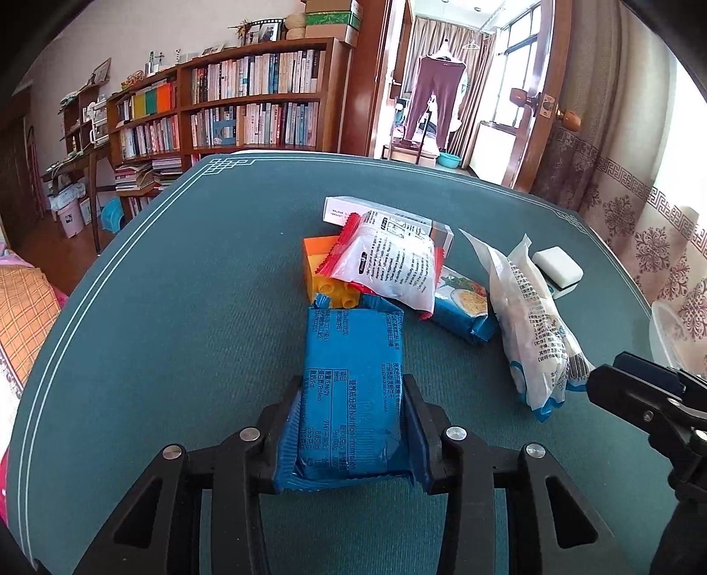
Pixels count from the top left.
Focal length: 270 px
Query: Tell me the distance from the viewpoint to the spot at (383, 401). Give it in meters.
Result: approximately 0.103 meters
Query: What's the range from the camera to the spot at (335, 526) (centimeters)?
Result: approximately 9.3 centimeters
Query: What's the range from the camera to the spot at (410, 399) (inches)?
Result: approximately 4.0 inches
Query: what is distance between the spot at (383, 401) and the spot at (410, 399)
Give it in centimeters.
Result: approximately 1.1 centimeters
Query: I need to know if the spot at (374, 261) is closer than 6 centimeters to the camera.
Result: no
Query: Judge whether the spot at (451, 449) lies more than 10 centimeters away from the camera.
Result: no
